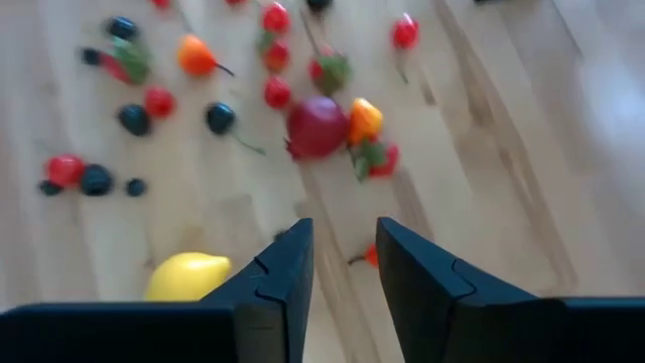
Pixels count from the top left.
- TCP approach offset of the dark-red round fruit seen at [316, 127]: 0.142 metres
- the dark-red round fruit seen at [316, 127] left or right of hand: left
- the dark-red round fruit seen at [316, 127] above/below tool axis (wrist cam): 0.007 metres up
